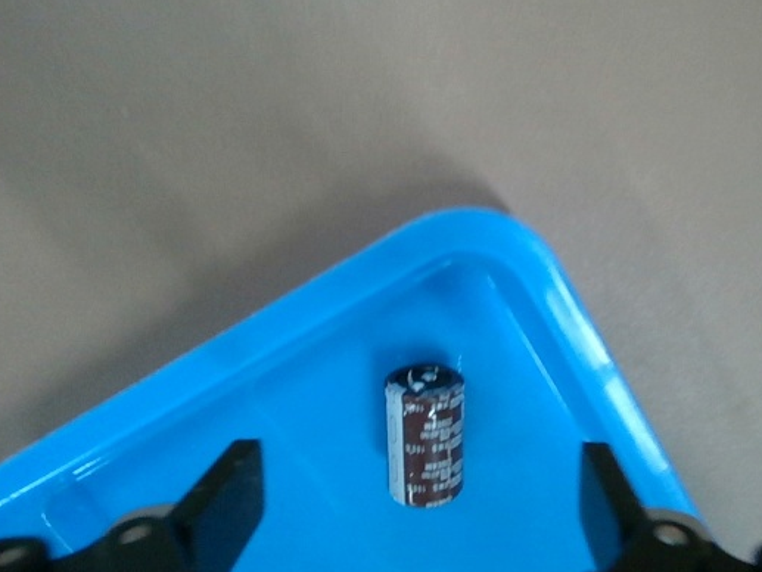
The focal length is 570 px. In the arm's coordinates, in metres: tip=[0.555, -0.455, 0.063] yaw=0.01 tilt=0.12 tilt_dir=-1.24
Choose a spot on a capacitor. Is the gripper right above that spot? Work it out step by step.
Capacitor: pixel (425, 392)
Where the gripper would land: (423, 415)
Error right in the image ~ 0.001 m
Error up in the image ~ 0.008 m
Image right, in the arm's axes = (cos(yaw), sin(yaw)) = (cos(0.01), sin(0.01)) = (1.000, 0.010)
Image up, in the arm's axes = (-sin(yaw), cos(yaw)) = (-0.010, 1.000)
Move = error right * image right + error up * image up = 0.001 * (1.000, 0.010) + 0.008 * (-0.010, 1.000) = (0.001, 0.008) m
Goal = tip + move = (0.555, -0.455) + (0.001, 0.008) = (0.556, -0.447) m
Distance to move = sqrt(0.001**2 + 0.008**2) = 0.008 m
Lined up (within 0.02 m)? 0.008 < 0.02, so yes
